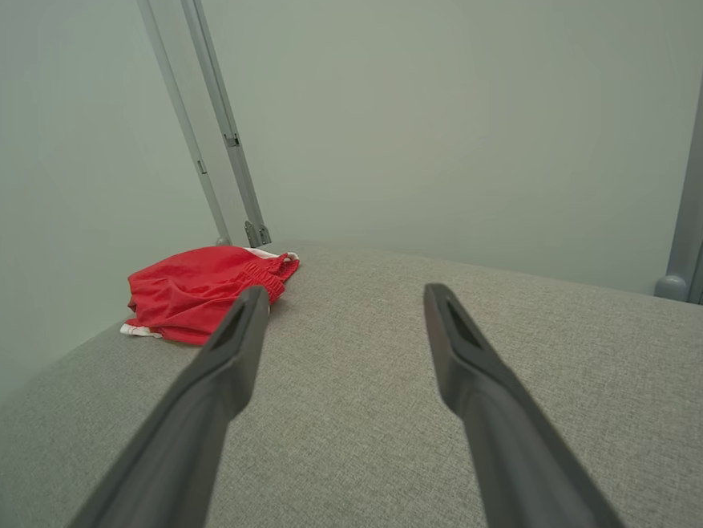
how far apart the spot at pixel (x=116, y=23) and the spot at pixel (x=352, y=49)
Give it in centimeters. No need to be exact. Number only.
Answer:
47
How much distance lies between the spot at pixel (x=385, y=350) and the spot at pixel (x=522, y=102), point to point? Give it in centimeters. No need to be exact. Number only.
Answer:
45
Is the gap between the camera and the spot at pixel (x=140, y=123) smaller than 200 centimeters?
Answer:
Yes
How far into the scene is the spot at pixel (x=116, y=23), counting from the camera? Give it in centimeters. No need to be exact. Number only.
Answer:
73
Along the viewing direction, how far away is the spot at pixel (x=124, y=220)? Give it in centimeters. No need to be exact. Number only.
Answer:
80
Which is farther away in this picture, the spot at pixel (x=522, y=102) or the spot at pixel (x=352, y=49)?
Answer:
spot at pixel (x=352, y=49)
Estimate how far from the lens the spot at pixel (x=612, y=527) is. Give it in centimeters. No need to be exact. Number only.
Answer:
5
